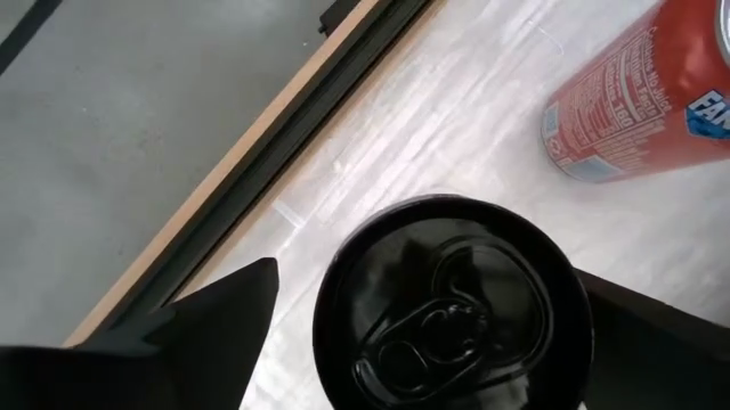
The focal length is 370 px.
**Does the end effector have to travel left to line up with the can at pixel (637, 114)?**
no

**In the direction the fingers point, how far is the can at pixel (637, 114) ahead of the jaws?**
4.5cm

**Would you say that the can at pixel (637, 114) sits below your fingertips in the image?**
no

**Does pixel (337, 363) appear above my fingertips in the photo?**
no

